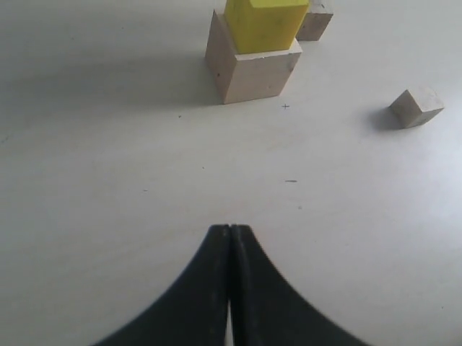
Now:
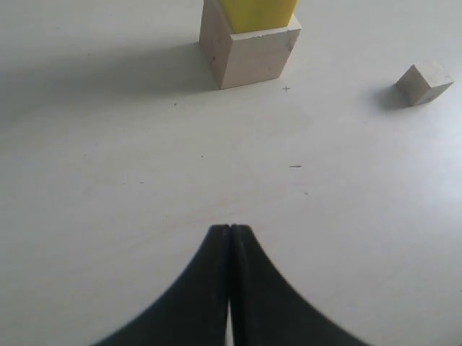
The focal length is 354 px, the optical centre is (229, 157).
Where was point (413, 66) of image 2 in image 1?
[406, 91]
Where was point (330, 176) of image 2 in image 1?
[324, 192]
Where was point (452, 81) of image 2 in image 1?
[442, 107]
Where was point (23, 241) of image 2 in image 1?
[30, 241]
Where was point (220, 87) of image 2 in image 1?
[223, 102]
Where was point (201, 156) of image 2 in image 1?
[202, 167]
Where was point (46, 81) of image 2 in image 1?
[59, 89]
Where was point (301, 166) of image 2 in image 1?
[296, 181]
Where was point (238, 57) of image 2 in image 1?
[241, 75]
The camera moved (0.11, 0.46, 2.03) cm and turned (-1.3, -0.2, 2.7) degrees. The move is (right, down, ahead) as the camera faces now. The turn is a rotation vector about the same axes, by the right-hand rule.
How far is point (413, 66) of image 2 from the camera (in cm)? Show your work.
Same point in image 1: (406, 91)
Lens distortion: small
Corrected for the turn = (406, 91) rotated by (1.3, 0.2, -2.7) degrees = (405, 74)
Disparity in x = 405 - 413 = -8 px, too small to triangulate
Depth by eye ~ 44.3 cm
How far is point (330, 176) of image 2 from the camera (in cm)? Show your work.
Same point in image 1: (324, 192)
Lens distortion: small
Corrected for the turn = (324, 192) rotated by (1.3, 0.2, -2.7) degrees = (327, 179)
Disparity in x = 327 - 330 = -3 px, too small to triangulate
Depth by eye ~ 39.0 cm
